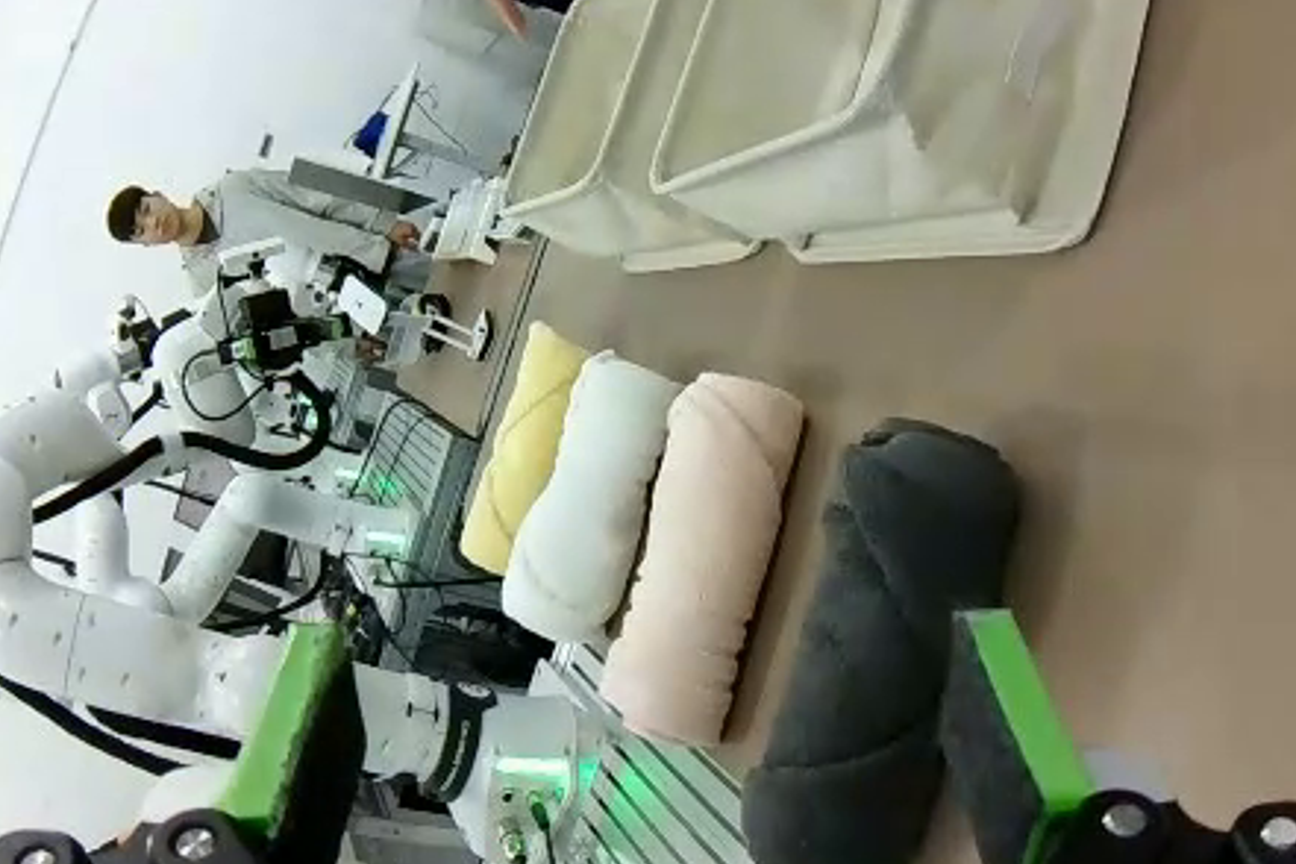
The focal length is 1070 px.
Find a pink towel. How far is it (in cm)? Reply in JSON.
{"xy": [736, 430], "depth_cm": 60.4}
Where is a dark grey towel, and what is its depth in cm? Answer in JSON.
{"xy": [924, 515], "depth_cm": 41.8}
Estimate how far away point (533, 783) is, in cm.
104.4
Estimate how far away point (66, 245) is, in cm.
410.2
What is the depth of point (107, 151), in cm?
413.5
